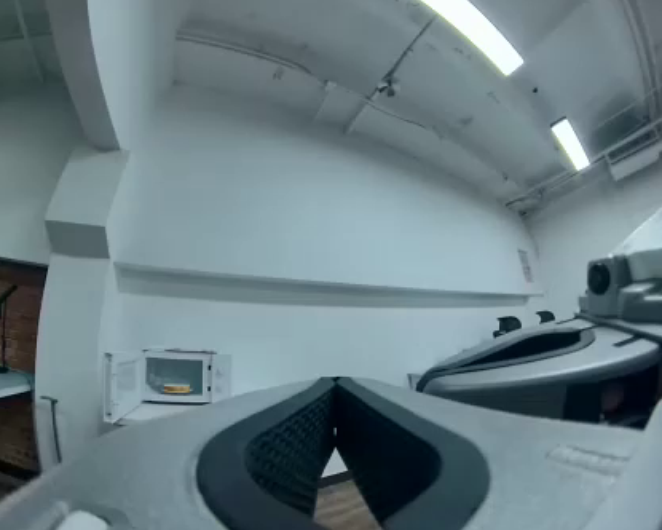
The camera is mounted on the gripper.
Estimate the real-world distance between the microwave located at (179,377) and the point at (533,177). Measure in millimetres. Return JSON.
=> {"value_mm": 5133}
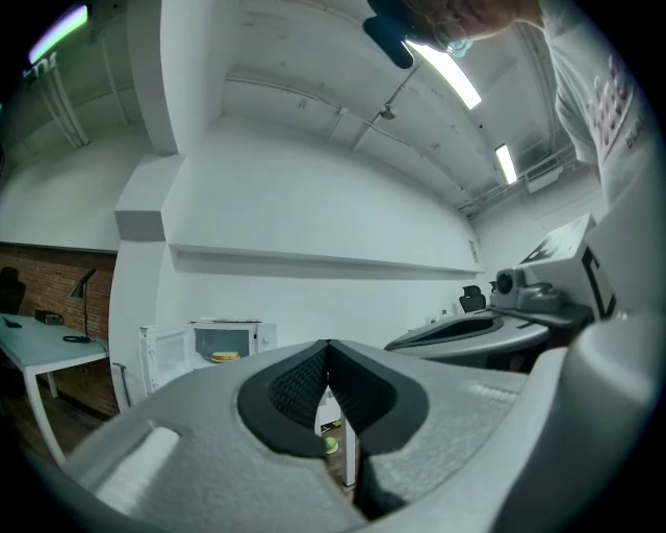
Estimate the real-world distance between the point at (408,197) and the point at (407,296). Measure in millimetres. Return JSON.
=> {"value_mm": 1461}
